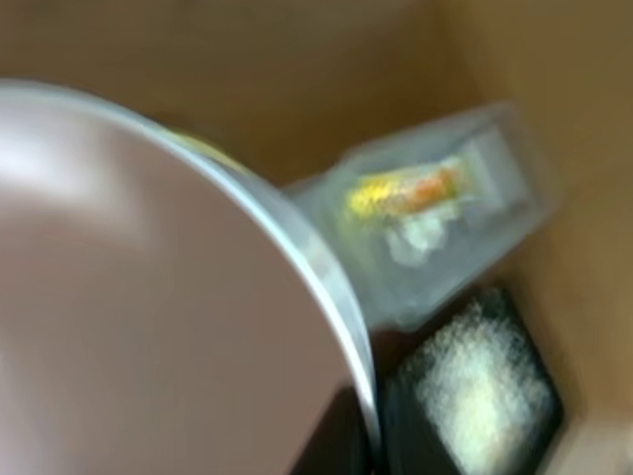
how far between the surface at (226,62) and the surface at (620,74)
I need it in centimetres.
The distance is about 58.8 centimetres.
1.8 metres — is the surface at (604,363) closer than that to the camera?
Yes.
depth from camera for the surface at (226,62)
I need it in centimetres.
I'd say 51.1 centimetres.
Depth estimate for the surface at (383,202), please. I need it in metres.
Estimated at 0.538 metres.
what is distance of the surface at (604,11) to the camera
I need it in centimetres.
Around 75.3 centimetres.
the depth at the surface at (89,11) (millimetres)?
Looks like 435 millimetres.
